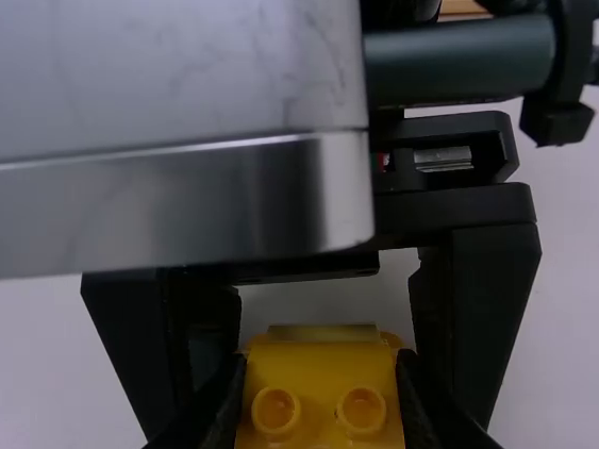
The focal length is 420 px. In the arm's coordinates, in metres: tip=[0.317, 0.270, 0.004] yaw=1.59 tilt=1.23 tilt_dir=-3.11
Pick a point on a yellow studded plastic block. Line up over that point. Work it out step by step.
Yellow studded plastic block: pixel (320, 415)
Where the gripper would land: (323, 377)
Offset right in the picture ≈ -0.001 m
Offset up in the picture ≈ -0.010 m
Picture right, in the arm's axes = (cos(yaw), sin(yaw)) = (cos(1.59), sin(1.59)) = (-0.019, 1.000)
Picture up, in the arm's axes = (-sin(yaw), cos(yaw)) = (-1.000, -0.019)
Move = offset right × picture right + offset up × picture up = -0.001 × (-0.019, 1.000) + (-0.010) × (-1.000, -0.019) = (0.010, -0.001) m
New position = tip + move = (0.317, 0.270) + (0.010, -0.001) = (0.327, 0.269) m
Distance to move = √(0.010² + (-0.001)²) = 0.010 m
Already lined up (within 0.02 m)? 0.010 < 0.02, so yes
